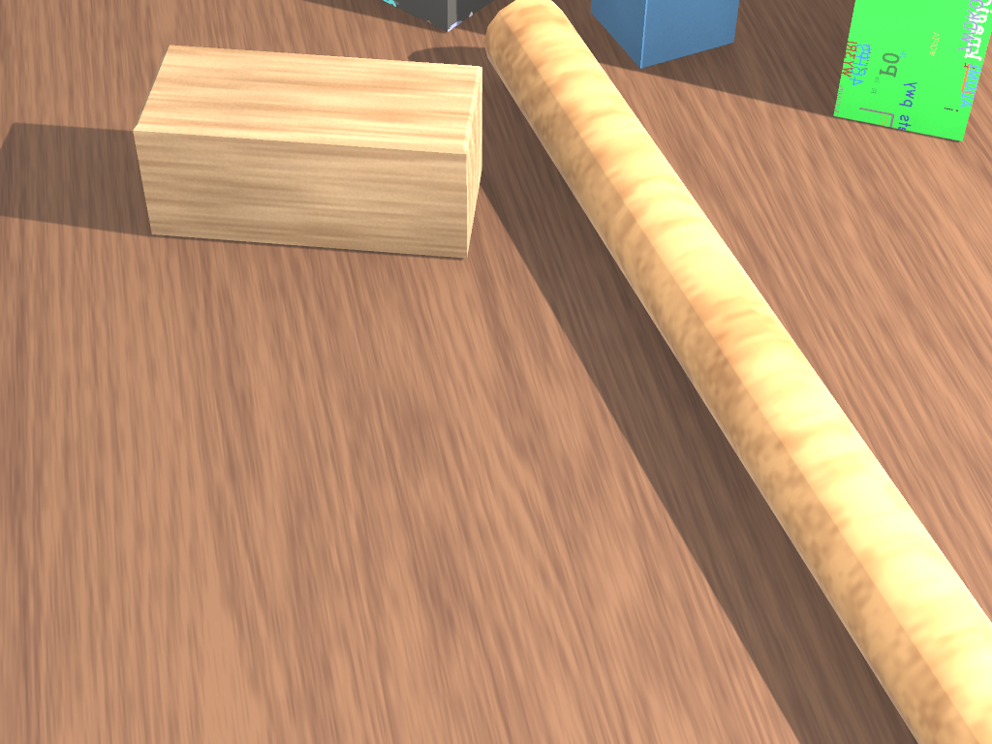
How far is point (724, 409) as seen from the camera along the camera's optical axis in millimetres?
379

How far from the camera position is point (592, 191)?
42.7 cm

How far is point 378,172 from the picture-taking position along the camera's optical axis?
16.42 inches

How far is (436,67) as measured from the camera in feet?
1.419

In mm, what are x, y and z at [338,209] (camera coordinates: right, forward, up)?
(-40, 427, 41)

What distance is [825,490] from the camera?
35.2 centimetres

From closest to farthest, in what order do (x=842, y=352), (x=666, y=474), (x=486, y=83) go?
(x=666, y=474), (x=842, y=352), (x=486, y=83)

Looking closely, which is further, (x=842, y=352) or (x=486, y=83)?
(x=486, y=83)

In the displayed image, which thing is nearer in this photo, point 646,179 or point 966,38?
point 646,179

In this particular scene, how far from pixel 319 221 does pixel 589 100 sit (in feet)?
0.255

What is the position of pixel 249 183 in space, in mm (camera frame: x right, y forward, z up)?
(-62, 424, 47)

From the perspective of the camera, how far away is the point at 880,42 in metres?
0.457

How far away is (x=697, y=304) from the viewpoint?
1.283 feet

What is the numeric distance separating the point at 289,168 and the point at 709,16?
144mm

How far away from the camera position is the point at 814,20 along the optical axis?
51.1 cm

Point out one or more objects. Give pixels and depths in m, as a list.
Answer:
- block [312,150]: 0.414 m

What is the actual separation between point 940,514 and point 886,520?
0.039 m

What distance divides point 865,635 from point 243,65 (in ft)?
0.700
